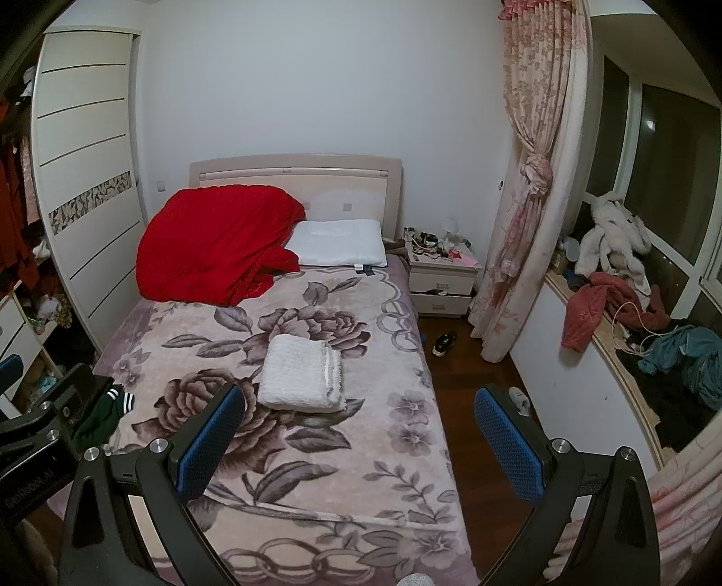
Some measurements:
Check if the floral blanket at (361, 473) is closer to camera than the folded white garment at (303, 379). (yes/no) -> Yes
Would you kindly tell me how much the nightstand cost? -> I'm sorry, but I can't tell from the photo how much the nightstand cost.
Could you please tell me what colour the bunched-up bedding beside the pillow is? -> The bunched-up bedding beside the pillow is red.
Camera-to-spot at pixel (531, 210) range (centimetres)? Number only. -> 105
Guess how far the spot at pixel (312, 139) is from the lens. Give it in centimetres. Number only. -> 142
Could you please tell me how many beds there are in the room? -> There is one bed in the room.
